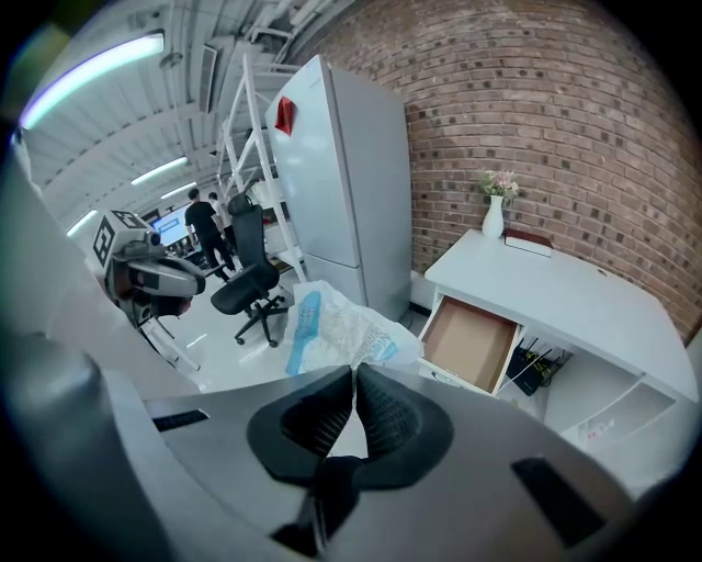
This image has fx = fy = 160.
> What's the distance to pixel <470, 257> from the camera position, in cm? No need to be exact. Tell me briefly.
Maybe 59 cm.
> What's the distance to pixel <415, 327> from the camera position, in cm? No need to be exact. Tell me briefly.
Maybe 131 cm.
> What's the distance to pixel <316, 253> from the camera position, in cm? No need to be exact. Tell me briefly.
Maybe 96 cm.
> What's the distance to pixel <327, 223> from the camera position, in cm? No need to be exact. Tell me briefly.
Maybe 75 cm.
